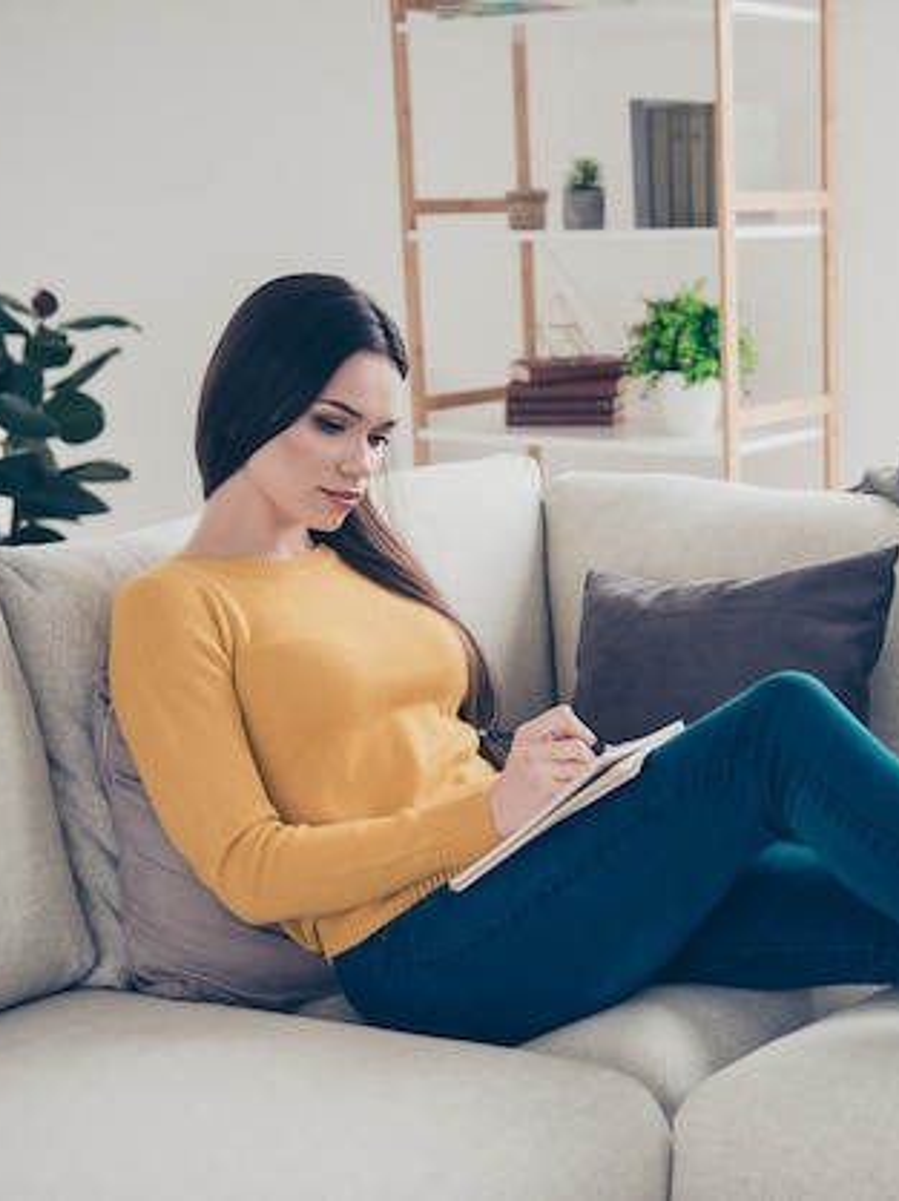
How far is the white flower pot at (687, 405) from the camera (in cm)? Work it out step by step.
Edges: (654, 404), (721, 403)
True size ≈ 12.0 cm
Size in the image = √((721 - 654)² + (404 - 403)²) = 67 px
Focal length ≈ 1970 px
Depth = focal length · true size / size in the image = 1970 · 12.0 / 67 = 352.8 cm
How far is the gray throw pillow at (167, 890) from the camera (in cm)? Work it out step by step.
Edges: (95, 703), (336, 997)
True size ≈ 38.9 cm
Size in the image = √((336 - 95)² + (997 - 703)²) = 380 px
Depth = focal length · true size / size in the image = 1970 · 38.9 / 380 = 201.7 cm
